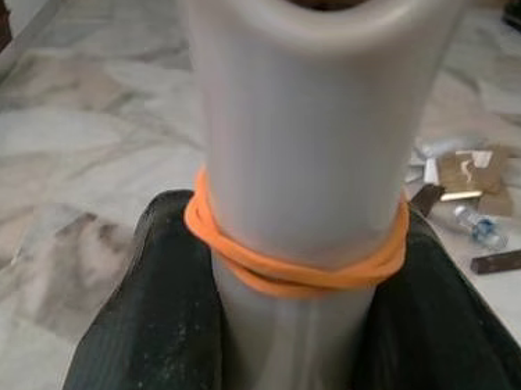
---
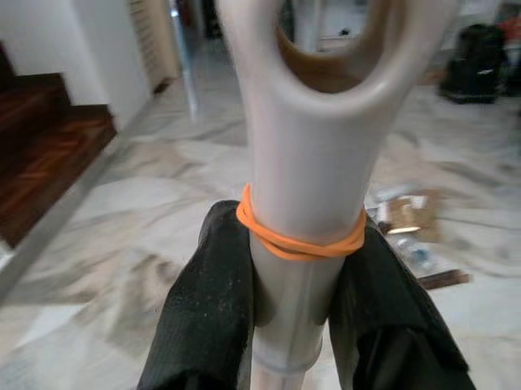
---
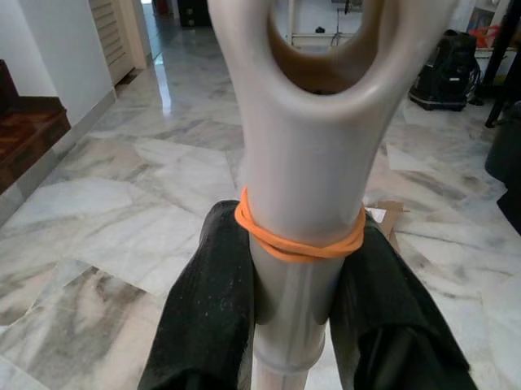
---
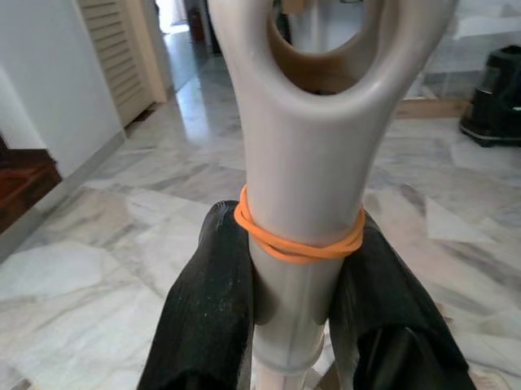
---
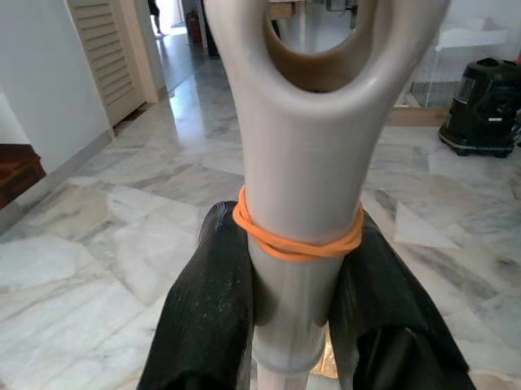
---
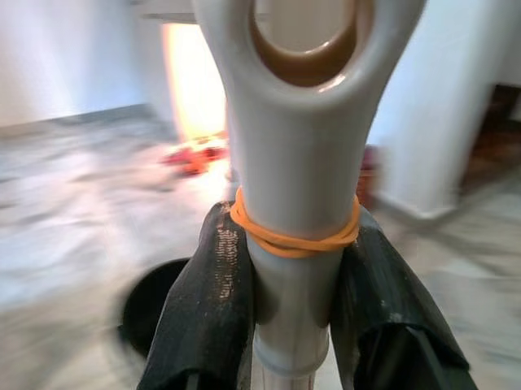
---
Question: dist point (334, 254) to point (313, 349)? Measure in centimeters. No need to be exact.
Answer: Roughly 4 cm.

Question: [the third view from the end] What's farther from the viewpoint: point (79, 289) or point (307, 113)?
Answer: Point (79, 289).

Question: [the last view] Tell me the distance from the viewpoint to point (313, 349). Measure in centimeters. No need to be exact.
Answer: Roughly 9 cm.

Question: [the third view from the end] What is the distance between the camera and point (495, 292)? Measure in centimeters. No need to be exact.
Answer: Roughly 92 cm.

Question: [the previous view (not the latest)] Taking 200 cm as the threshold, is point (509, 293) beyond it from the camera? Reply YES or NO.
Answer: NO.

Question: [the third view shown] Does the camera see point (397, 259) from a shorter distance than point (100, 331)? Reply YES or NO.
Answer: YES.

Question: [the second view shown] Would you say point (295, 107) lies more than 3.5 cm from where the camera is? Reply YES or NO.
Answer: YES.

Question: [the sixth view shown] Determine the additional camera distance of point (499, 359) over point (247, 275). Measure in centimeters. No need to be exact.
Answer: Roughly 80 cm.

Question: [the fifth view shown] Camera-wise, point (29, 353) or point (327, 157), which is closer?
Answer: Point (327, 157).

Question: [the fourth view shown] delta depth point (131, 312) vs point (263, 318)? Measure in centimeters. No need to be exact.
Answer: Roughly 90 cm.

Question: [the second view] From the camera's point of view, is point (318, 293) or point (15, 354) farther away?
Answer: Point (15, 354).

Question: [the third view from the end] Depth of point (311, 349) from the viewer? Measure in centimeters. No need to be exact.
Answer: Roughly 11 cm.

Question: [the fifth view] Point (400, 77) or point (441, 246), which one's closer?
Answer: Point (400, 77).

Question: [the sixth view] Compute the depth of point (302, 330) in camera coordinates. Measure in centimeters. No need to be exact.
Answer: Roughly 8 cm.

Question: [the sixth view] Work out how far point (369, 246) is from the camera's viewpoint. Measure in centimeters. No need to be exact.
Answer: Roughly 7 cm.

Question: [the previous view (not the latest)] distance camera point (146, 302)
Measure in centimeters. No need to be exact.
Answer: Roughly 101 cm.

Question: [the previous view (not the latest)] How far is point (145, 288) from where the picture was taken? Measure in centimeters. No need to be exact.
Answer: Roughly 105 cm.

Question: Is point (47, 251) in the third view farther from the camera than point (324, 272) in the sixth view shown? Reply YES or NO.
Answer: YES.

